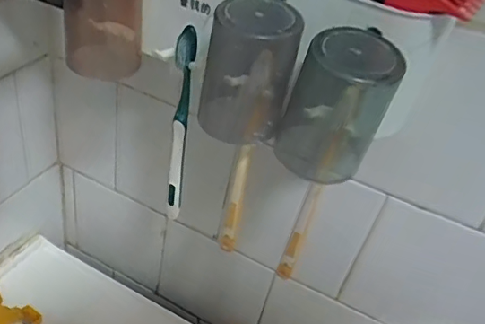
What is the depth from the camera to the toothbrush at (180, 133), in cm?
42.3
